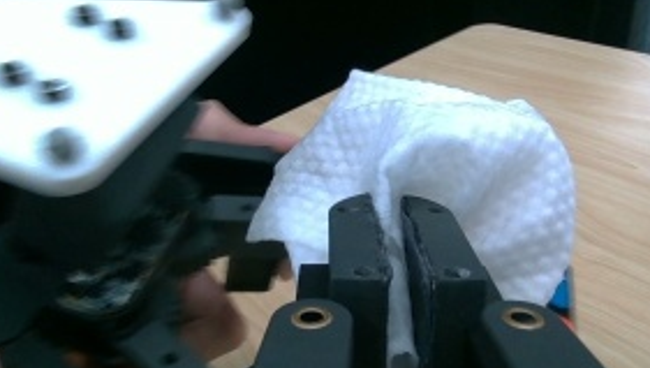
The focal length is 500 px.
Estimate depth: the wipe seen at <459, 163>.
12.4 cm
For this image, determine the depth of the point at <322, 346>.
7.9 cm
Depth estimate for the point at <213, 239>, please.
13.6 cm
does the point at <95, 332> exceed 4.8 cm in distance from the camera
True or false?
True
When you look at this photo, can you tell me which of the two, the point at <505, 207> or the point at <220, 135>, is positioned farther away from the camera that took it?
The point at <220, 135>
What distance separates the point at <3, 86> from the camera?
6.7 cm
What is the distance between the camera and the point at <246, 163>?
15.3 cm
